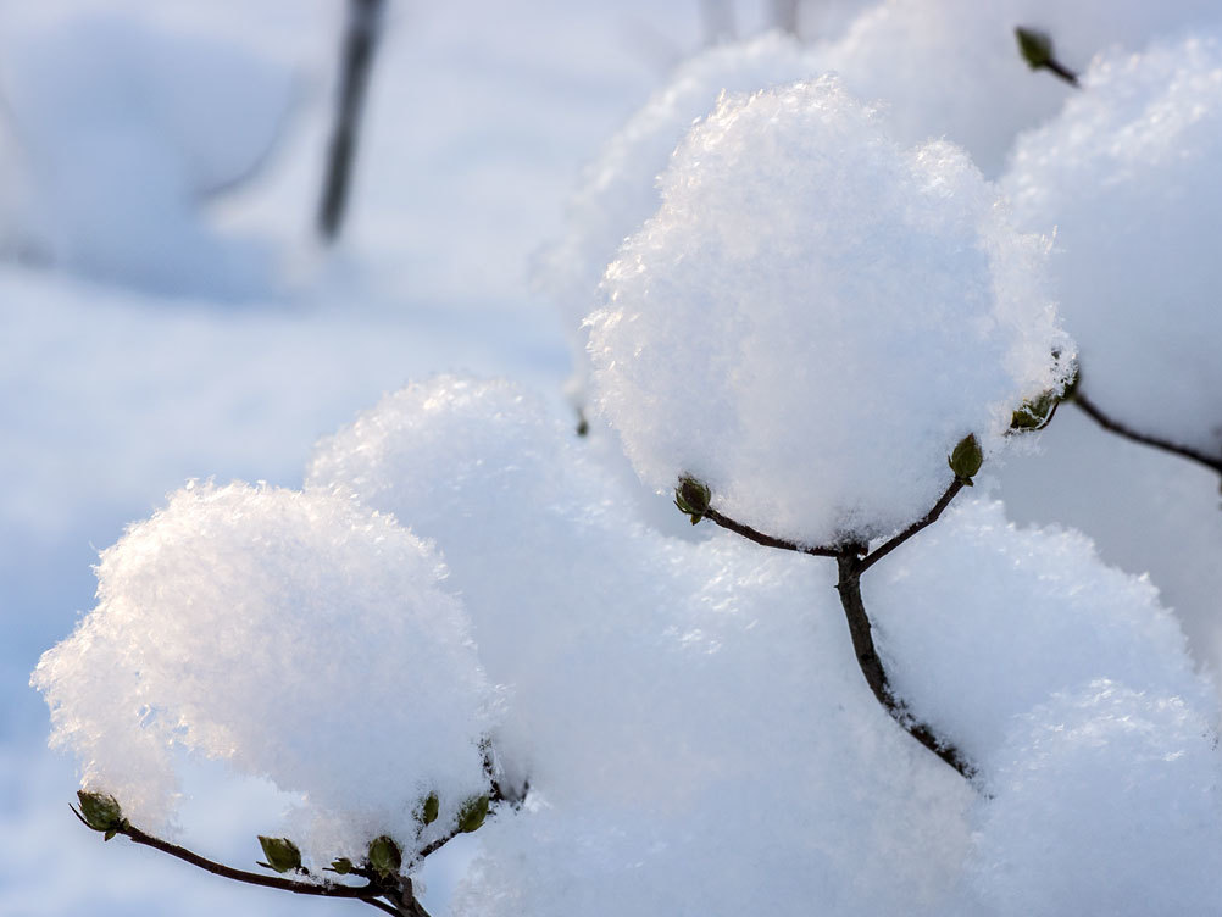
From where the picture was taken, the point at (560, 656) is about 40.8 cm away.
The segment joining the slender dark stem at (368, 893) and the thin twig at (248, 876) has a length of 2.6 cm.
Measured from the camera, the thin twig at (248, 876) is 33.1 cm away.
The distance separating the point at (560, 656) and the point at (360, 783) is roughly 8.2 cm.
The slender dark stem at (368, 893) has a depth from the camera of 34.0 cm.
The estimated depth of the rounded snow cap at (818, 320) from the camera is 32.1 cm.
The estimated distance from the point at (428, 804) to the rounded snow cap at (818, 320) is 14.0 cm.
